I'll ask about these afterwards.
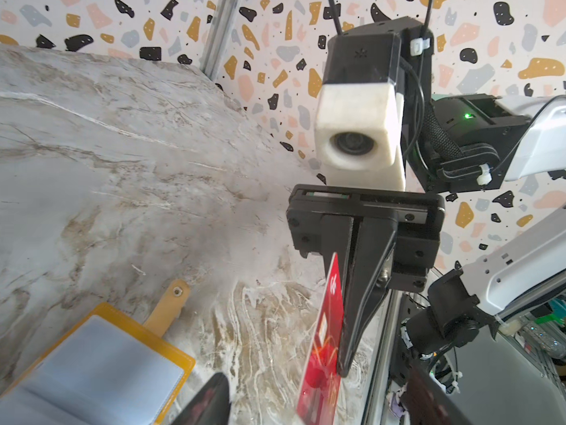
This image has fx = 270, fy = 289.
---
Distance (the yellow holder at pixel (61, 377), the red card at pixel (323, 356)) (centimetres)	23.4
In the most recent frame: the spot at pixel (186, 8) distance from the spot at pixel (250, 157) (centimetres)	35.6
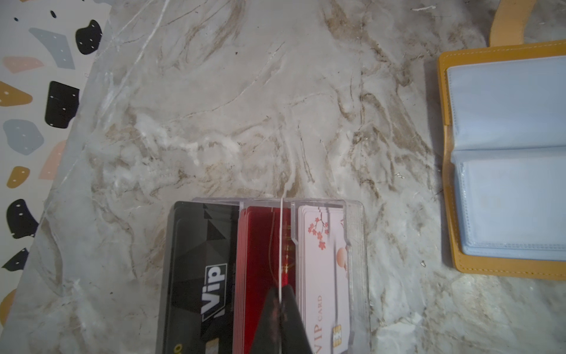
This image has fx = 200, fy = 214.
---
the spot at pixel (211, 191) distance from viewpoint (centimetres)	20.0
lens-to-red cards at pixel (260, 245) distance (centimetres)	12.5
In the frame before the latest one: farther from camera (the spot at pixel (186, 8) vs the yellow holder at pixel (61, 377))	spot at pixel (186, 8)
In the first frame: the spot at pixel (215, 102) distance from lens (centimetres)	69.3
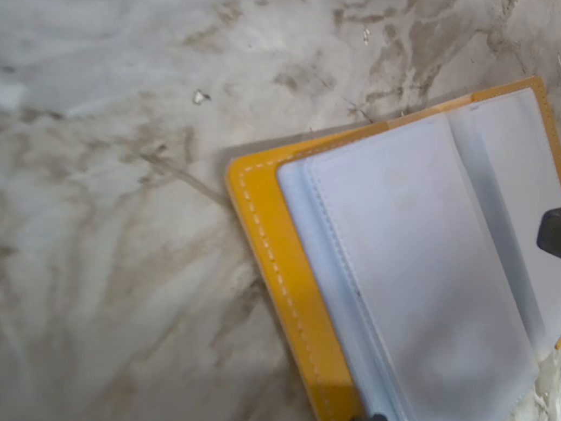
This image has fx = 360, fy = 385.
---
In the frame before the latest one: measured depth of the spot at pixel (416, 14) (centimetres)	17.8
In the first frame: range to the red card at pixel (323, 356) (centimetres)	9.8
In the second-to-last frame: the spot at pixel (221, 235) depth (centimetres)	13.3
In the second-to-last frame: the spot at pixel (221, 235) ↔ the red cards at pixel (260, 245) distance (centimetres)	2.8
